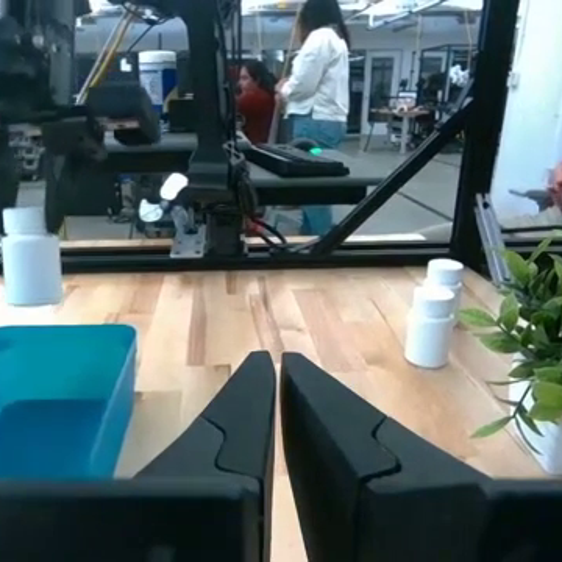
**Question:** What length does the bottle at pixel [30, 247] have?
a. 16cm
b. 10cm
c. 4cm
d. 7cm
**Answer:** d

**Question:** Could you estimate how far the teal basket is from the camera?
a. 92cm
b. 44cm
c. 21cm
**Answer:** b

**Question:** Can I get the width of the bottle at pixel [30, 247]?
a. 4cm
b. 2cm
**Answer:** a

**Question:** What's the spatial distance between the teal basket at pixel [19, 416] and the bottle at pixel [30, 247]?
a. 29cm
b. 17cm
**Answer:** b

**Question:** Checking: how far is the bottle at pixel [30, 247] from my camera right now?
a. 10cm
b. 18cm
c. 35cm
**Answer:** c

